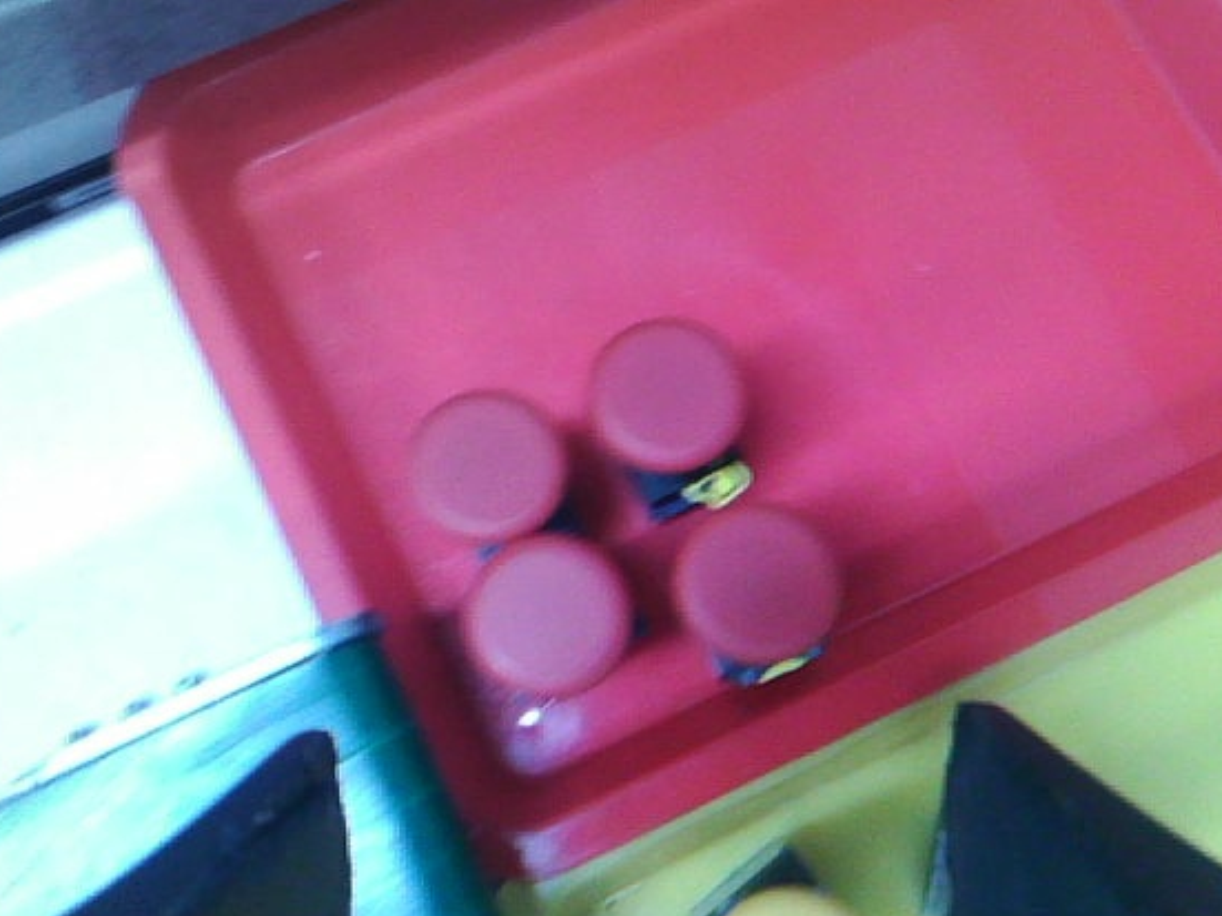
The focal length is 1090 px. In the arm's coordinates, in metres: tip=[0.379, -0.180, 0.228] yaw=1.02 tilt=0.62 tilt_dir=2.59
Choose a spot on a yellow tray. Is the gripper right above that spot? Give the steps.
Yellow tray: pixel (1176, 688)
Going straight down, the gripper lands at: (659, 800)
Error right in the picture ≈ 0.149 m
Error up in the picture ≈ 0.028 m
Picture right, in the arm's axes = (cos(yaw), sin(yaw)) = (cos(1.02), sin(1.02)) = (0.523, 0.852)
Picture up, in the arm's axes = (-sin(yaw), cos(yaw)) = (-0.852, 0.523)
Move = error right · picture right + error up · picture up = 0.149 · (0.523, 0.852) + 0.028 · (-0.852, 0.523) = (0.054, 0.142) m
Goal = tip + move = (0.379, -0.180) + (0.054, 0.142) = (0.433, -0.038) m
Length of the move = √(0.054² + 0.142²) = 0.152 m
Lined up (within 0.02 m)? 0.152 ≥ 0.02, so no
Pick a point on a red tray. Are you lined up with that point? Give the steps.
Red tray: pixel (994, 285)
Going straight down, the gripper lands at: (659, 800)
Error right in the picture ≈ 0.107 m
Error up in the picture ≈ 0.151 m
Picture right, in the arm's axes = (cos(yaw), sin(yaw)) = (cos(1.02), sin(1.02)) = (0.523, 0.852)
Picture up, in the arm's axes = (-sin(yaw), cos(yaw)) = (-0.852, 0.523)
Move = error right · picture right + error up · picture up = 0.107 · (0.523, 0.852) + 0.151 · (-0.852, 0.523) = (-0.073, 0.170) m
Goal = tip + move = (0.379, -0.180) + (-0.073, 0.170) = (0.306, -0.010) m
Length of the move = √((-0.073)² + 0.170²) = 0.185 m
Lined up (within 0.02 m)? 0.185 ≥ 0.02, so no
